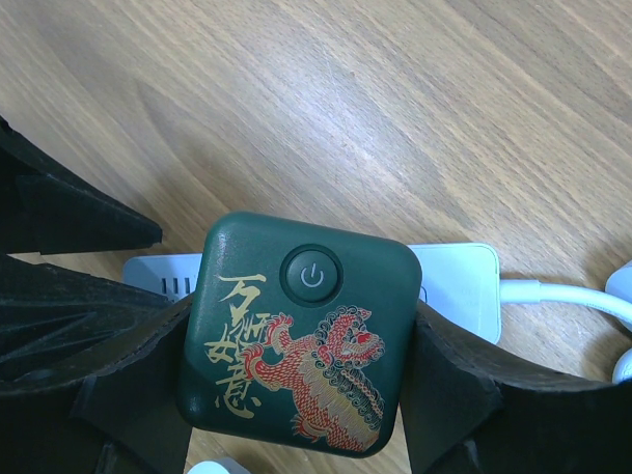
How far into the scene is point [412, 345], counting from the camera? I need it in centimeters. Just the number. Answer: 11.0
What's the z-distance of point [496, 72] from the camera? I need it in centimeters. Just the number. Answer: 18.8
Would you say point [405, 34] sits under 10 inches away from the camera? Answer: Yes.
